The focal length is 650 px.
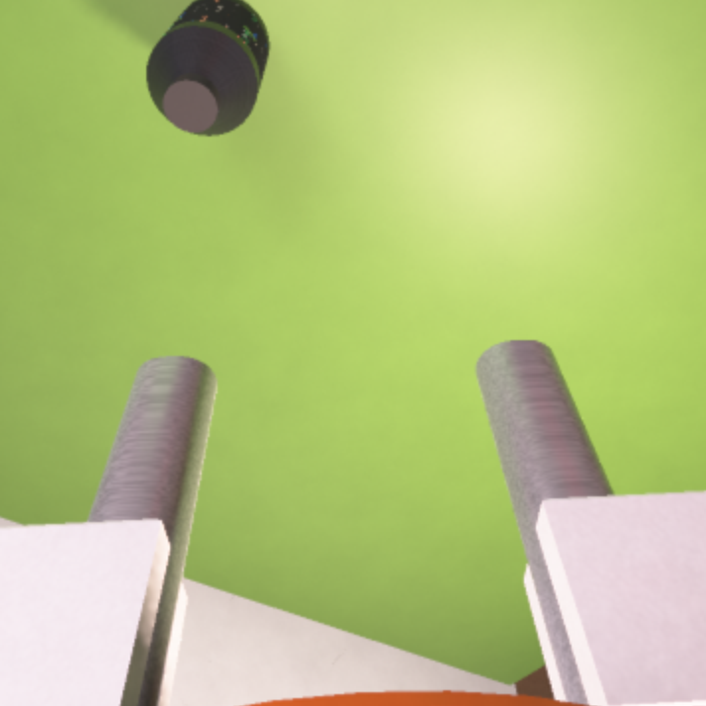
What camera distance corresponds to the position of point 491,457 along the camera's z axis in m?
0.764

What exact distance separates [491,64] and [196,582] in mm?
751

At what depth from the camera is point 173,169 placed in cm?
52.0

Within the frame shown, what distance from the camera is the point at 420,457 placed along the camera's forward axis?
2.495 feet

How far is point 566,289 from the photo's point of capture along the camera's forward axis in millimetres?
612

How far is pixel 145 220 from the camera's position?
55.0cm

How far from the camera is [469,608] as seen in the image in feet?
3.194

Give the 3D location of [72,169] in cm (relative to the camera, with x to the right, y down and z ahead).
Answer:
(-23.0, -15.0, 51.7)

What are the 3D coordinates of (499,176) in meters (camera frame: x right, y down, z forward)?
(0.123, -0.148, 0.533)

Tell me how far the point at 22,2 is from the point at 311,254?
288mm

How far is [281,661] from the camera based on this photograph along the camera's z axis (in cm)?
91.2

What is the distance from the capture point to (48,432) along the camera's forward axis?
2.345 feet
